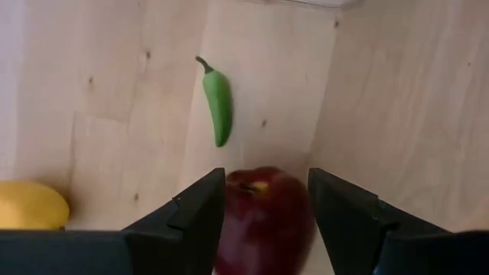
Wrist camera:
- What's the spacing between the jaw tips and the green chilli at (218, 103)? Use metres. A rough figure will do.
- Estimated at 0.09 metres.
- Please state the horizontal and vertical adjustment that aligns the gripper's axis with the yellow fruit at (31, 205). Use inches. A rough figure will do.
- Go 6 inches left and 2 inches down.
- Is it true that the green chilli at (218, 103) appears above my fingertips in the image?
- Yes.
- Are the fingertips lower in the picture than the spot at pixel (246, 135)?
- Yes.
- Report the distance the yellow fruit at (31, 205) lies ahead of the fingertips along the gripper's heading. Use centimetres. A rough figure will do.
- Approx. 5 centimetres.
